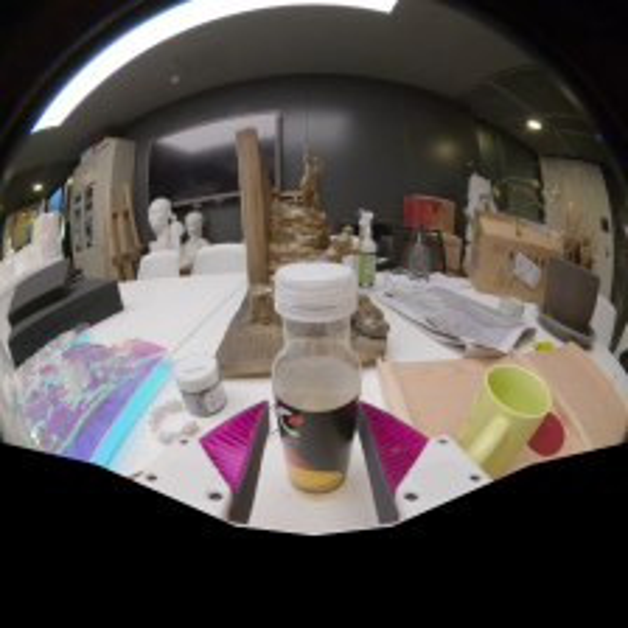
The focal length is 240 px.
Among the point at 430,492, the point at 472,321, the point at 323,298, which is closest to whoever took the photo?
the point at 430,492

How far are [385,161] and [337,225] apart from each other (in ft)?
2.705

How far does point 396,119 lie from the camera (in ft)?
5.823

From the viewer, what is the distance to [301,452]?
5.18 inches

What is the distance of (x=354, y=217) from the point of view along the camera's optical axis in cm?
214.5

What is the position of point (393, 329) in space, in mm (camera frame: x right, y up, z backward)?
(159, -34, -479)

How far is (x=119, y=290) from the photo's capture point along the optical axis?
0.572 m

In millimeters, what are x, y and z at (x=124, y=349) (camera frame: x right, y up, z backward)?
(-335, -64, -327)

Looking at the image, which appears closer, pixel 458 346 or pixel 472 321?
pixel 458 346

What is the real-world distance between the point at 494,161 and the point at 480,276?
2664mm

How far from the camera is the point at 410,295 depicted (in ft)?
2.083

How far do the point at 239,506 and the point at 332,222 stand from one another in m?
2.292

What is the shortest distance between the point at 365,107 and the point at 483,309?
2.369 metres

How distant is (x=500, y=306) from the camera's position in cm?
50.8

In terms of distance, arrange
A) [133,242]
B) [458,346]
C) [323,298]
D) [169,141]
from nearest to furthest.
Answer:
1. [323,298]
2. [458,346]
3. [169,141]
4. [133,242]

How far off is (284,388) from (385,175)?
241.6cm

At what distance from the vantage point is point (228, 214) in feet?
6.961

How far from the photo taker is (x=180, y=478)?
0.211 feet

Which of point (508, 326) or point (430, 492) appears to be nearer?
point (430, 492)

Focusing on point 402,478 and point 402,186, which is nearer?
point 402,478

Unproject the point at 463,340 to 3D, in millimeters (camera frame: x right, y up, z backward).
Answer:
(257, -48, -366)

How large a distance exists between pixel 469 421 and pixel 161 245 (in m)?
2.448

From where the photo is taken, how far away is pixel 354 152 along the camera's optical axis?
192.4 centimetres
